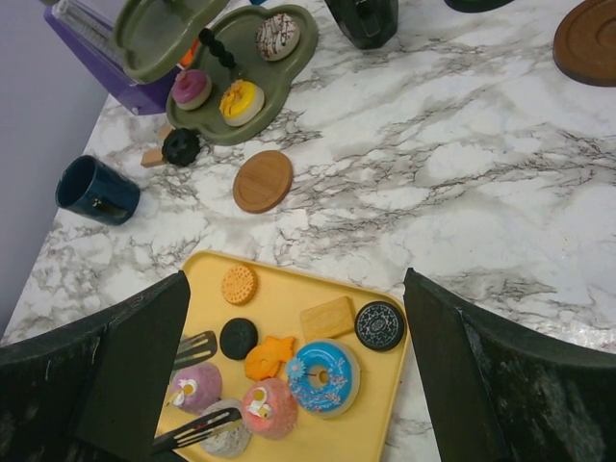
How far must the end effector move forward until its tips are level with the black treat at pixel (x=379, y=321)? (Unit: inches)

It's 3.2 inches.

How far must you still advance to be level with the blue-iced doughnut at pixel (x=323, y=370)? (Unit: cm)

That'd be 4.8 centimeters.

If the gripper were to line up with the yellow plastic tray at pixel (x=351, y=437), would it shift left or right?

Confirmed: right.

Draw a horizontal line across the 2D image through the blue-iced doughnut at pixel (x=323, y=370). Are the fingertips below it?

No.

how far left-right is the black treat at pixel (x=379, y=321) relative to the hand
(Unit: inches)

Best guess: 2.8 inches right.

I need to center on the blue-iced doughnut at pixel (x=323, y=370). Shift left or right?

Looks like right.

